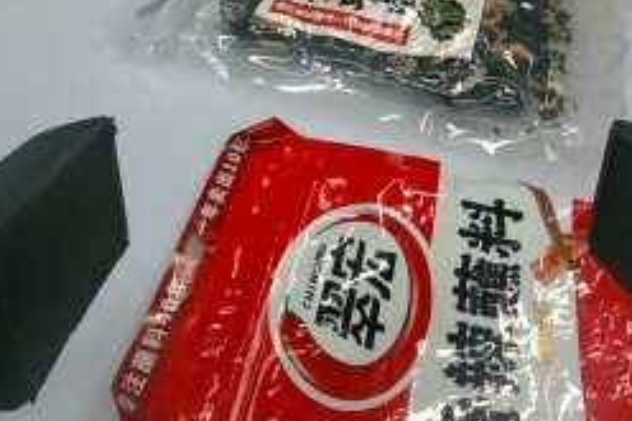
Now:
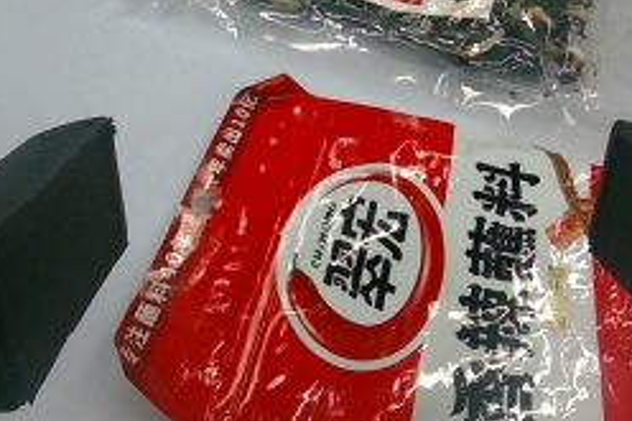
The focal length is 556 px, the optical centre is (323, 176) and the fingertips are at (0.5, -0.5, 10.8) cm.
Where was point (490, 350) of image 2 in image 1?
[477, 388]
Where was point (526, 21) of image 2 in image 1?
[507, 59]
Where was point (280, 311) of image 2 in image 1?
[272, 354]
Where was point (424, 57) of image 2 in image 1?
[409, 96]
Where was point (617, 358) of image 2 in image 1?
[600, 393]
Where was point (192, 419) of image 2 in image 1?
out of view
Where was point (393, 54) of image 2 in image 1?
[380, 95]
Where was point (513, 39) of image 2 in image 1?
[495, 77]
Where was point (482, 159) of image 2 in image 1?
[467, 197]
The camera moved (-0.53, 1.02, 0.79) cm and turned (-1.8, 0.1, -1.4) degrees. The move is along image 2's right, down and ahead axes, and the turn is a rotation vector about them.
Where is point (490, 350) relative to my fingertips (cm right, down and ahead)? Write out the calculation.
Match in image 1: (477, 388)
Lens distortion: small
Corrected for the turn = (477, 388) rotated by (1.8, -0.1, 1.4) degrees = (469, 372)
Disparity in y = 372 - 350 = 22 px
Pixels from centre = 372 - 176 = 196 px
Depth = (focal length × move down - pixels from centre × move ahead) / disparity = (556 × 1.02 - 196 × 0.79) / 22 = (567.12 - 154.84) / 22 = 412.28 / 22 = 18.7 cm
Right of the camera = (x - centre x) × depth / focal length = (490 - 323) × 18.7 / 556 = 5.6 cm
Down from the camera = (y - centre y) × depth / focal length = (350 - 176) × 18.7 / 556 = 5.9 cm
From the fingertips = (right, down, depth) - fingertips = (5.6, 5.9, 18.7) - (0.5, -0.5, 10.8) = (5.1, 6.4, 7.9) cm
Between the fingers? no
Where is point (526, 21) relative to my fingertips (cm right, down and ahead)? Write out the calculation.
Match in image 1: (507, 59)
Lens distortion: small
Corrected for the turn = (507, 59) rotated by (1.8, -0.1, 1.4) degrees = (510, 45)
Disparity in y = 45 - 21 = 24 px
Pixels from centre = 45 - 176 = -131 px
Depth = (focal length × move down - pixels from centre × move ahead) / disparity = (556 × 1.02 - (-131) × 0.79) / 24 = (567.12 - (-103.49)) / 24 = 670.61 / 24 = 27.9 cm
Right of the camera = (x - centre x) × depth / focal length = (526 - 323) × 27.9 / 556 = 10.2 cm
Down from the camera = (y - centre y) × depth / focal length = (21 - 176) × 27.9 / 556 = -7.8 cm
From the fingertips = (right, down, depth) - fingertips = (10.2, -7.8, 27.9) - (0.5, -0.5, 10.8) = (9.7, -7.3, 17.1) cm
Between the fingers? no
